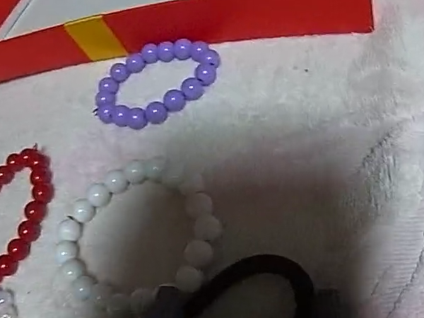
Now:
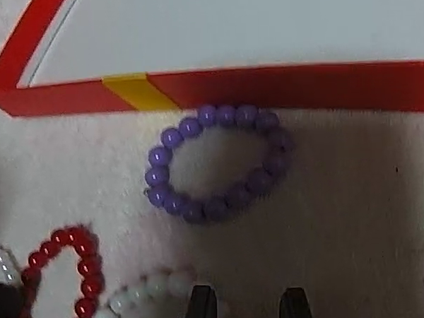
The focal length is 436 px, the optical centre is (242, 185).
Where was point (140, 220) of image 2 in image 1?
[89, 136]
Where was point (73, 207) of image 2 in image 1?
[28, 139]
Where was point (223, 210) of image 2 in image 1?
[162, 112]
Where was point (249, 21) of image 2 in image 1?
out of view
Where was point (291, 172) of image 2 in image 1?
[219, 81]
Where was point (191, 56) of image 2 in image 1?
hidden
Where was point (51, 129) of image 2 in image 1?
[10, 89]
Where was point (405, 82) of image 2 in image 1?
[308, 1]
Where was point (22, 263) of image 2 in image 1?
out of view
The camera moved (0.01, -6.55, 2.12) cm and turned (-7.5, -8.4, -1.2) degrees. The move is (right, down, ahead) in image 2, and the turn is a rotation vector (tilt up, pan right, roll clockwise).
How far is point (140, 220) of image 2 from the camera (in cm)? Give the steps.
Same point in image 1: (89, 136)
Lens distortion: too large to triangulate
Depth: about 18.0 cm
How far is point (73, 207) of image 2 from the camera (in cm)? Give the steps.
Same point in image 1: (28, 139)
Lens distortion: too large to triangulate
Depth: about 20.0 cm
